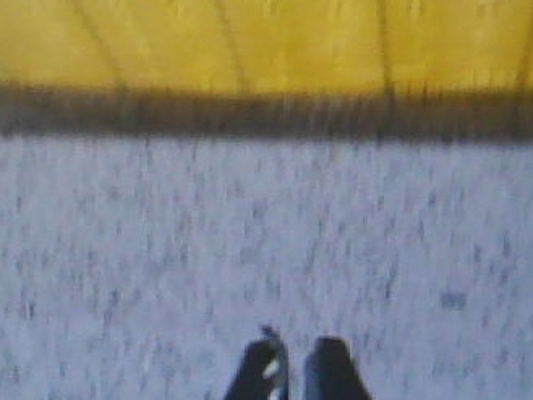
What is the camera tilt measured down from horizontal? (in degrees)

Approx. 38°.

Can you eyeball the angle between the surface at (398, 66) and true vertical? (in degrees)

Approx. 26°.

